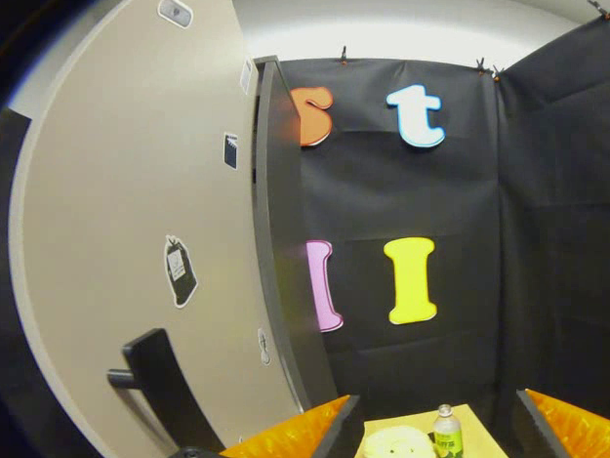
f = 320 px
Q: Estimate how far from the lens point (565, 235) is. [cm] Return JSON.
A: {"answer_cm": 63.3}
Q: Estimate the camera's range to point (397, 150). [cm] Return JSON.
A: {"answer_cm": 97.4}
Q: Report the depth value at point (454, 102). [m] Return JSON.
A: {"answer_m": 0.969}
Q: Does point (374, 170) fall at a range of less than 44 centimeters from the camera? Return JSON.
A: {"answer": false}
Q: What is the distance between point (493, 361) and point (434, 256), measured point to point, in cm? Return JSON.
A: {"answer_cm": 51.0}
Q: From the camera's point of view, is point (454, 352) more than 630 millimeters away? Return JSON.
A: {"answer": true}
